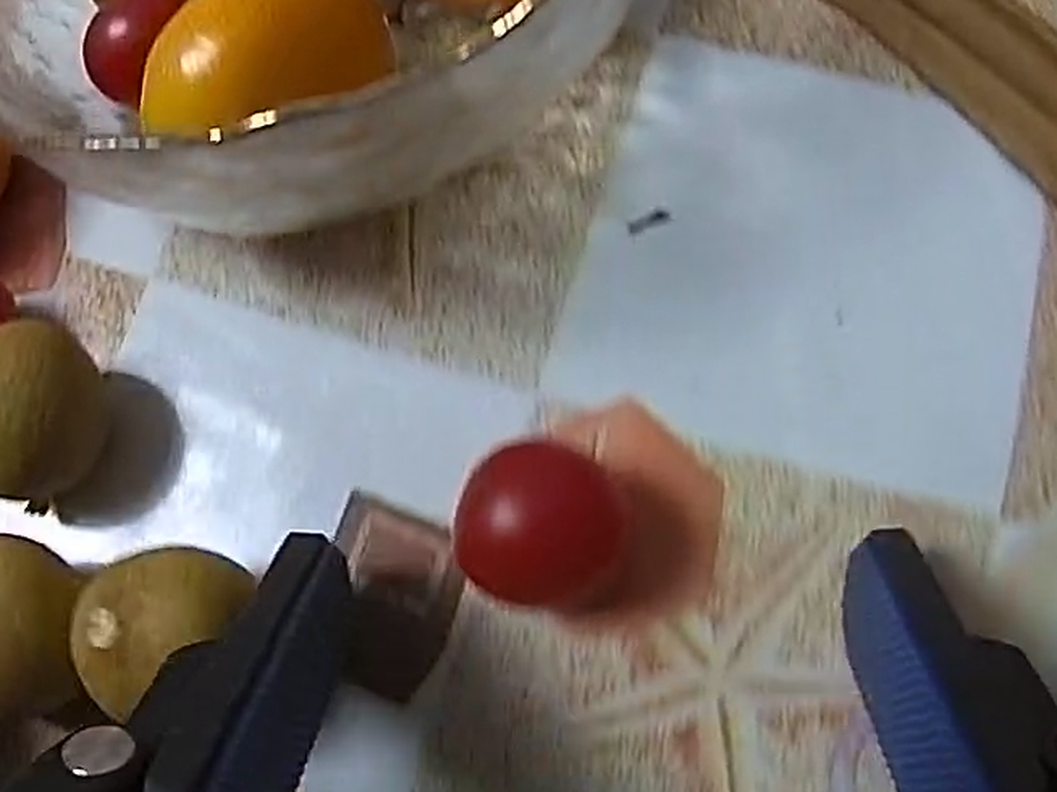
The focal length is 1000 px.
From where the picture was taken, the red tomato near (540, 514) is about 11.2 cm away.
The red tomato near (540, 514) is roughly 2.0 cm across.
